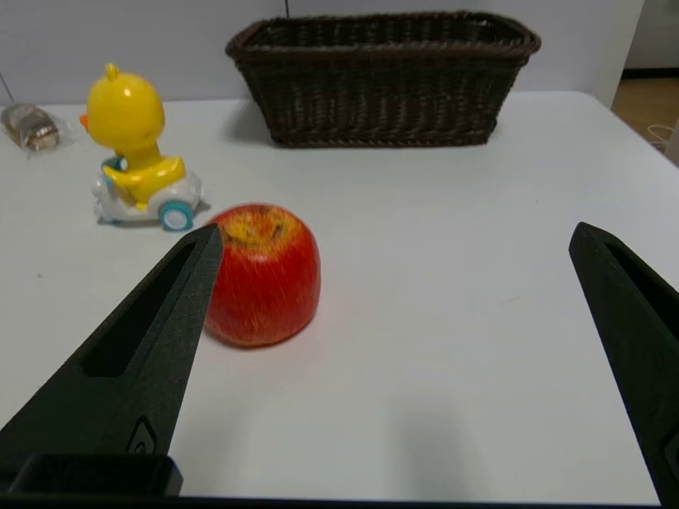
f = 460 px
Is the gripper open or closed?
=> The gripper is open, with its fingers spread apart.
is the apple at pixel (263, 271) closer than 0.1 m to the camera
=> no
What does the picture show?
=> A gripper's two dark fingers reach over a white table holding a red apple, a yellow duck toy on wheels, a dark brown woven basket and a small wrapped item.
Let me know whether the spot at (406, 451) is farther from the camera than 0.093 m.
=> yes
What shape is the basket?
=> It is rectangular, with sides that narrow toward the bottom.
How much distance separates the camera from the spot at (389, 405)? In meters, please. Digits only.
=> 0.25
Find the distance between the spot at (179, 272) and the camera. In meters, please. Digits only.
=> 0.11
